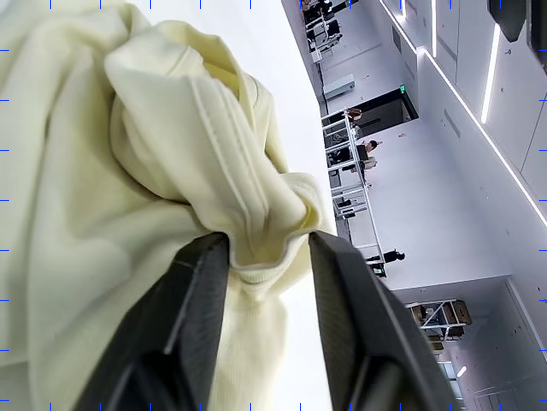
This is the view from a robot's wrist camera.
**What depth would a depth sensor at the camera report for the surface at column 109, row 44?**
3.5 inches.

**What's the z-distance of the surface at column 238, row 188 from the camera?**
3.4 inches.

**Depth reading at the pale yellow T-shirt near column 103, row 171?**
3.5 inches.

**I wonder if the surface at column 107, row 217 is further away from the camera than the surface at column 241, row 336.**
No.

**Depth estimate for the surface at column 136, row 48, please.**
3.5 inches.

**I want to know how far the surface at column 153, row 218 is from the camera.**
3.6 inches.

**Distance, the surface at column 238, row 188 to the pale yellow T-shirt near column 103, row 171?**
1.8 inches.

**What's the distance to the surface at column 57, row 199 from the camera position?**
2.9 inches.

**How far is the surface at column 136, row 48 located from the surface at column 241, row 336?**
4.7 inches.

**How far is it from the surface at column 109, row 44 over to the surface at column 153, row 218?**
2.4 inches.

